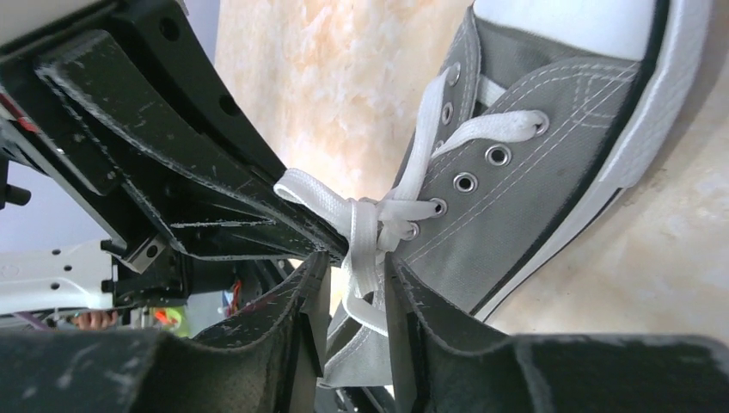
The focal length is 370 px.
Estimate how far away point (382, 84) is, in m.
0.262
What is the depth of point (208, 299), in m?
0.638
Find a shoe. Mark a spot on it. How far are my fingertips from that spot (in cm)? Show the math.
Where the fingertips would meet: pixel (354, 260), depth: about 14.9 cm
Shoe: pixel (550, 107), depth: about 12.5 cm
Ahead = object depth - fingertip depth = 12.5 - 14.9 = -2.4 cm
Right of the fingertips: about 6.7 cm
Down from the fingertips: about -5.5 cm
Straight-line distance = sqrt(ahead^2 + right^2 + down^2) = sqrt((-2.4)^2 + 6.7^2 + (-5.5)^2) = 9.0 cm
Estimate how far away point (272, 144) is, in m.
0.418
